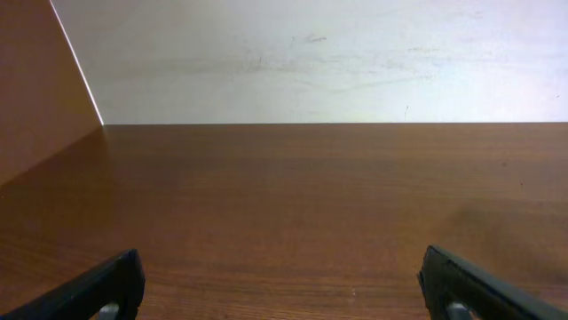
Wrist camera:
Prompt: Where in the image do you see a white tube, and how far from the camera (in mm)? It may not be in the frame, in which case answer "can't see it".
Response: can't see it

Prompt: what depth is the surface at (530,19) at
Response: about 489 mm

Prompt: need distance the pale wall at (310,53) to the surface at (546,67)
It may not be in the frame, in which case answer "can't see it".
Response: about 432 mm

